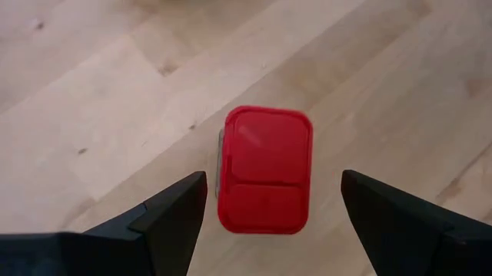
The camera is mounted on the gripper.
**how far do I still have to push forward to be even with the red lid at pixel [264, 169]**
Roughly 17 mm.

